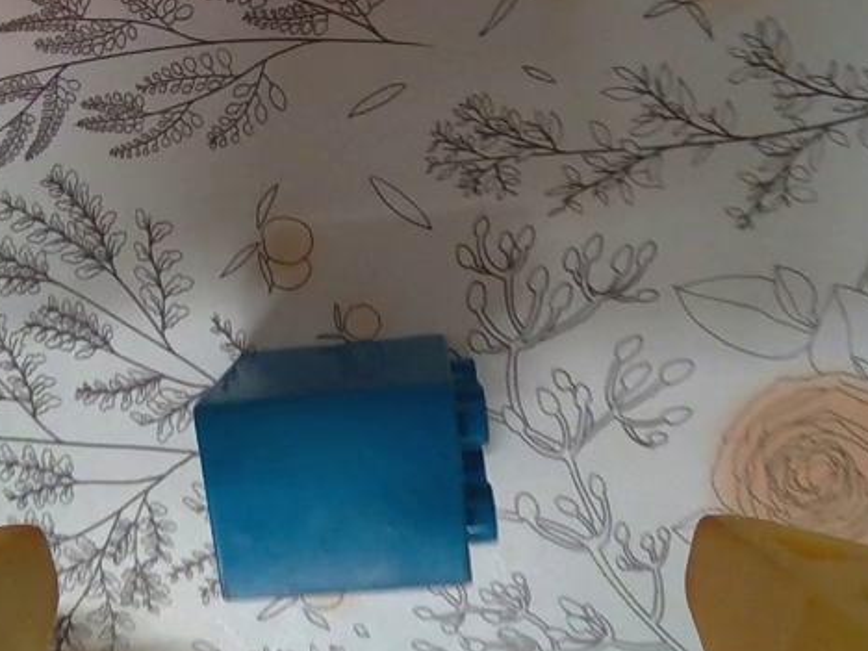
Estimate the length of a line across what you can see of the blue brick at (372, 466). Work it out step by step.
Physical size ≈ 4.5 cm
Opposite edges: (204, 482), (483, 456)
Size in pixels = √((483 − 204)² + (482 − 456)²) = 280 px
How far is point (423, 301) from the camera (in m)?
0.133
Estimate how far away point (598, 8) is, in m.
0.123
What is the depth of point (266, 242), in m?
0.133
